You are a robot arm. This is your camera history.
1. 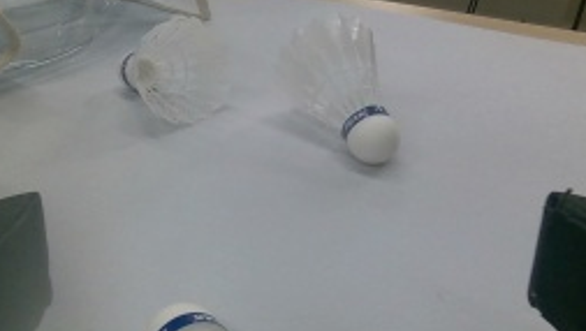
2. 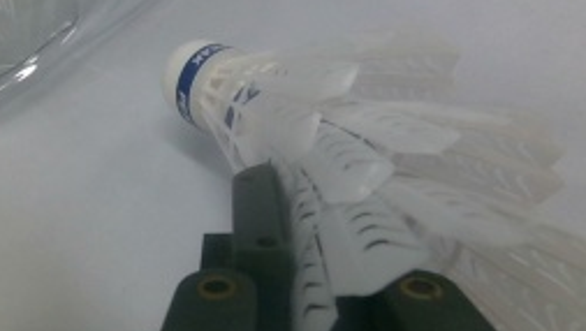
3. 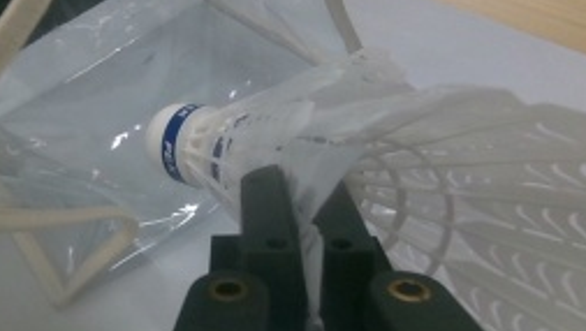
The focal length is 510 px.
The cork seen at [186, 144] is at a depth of 17.3 centimeters.
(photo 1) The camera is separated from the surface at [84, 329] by 17.0 centimeters.
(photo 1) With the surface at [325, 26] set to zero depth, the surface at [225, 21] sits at 18.4 centimeters.
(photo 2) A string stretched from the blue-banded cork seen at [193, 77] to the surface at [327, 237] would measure 7.5 centimeters.
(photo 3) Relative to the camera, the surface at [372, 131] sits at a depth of 13.8 centimeters.
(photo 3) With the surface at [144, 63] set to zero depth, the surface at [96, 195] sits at -8.8 centimeters.
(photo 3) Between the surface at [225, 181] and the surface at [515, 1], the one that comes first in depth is the surface at [225, 181].
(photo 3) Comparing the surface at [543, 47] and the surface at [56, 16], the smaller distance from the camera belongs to the surface at [543, 47].
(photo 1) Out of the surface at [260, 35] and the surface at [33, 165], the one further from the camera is the surface at [260, 35].
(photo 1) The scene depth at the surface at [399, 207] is 23.2 centimeters.
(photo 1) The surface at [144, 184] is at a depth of 24.4 centimeters.
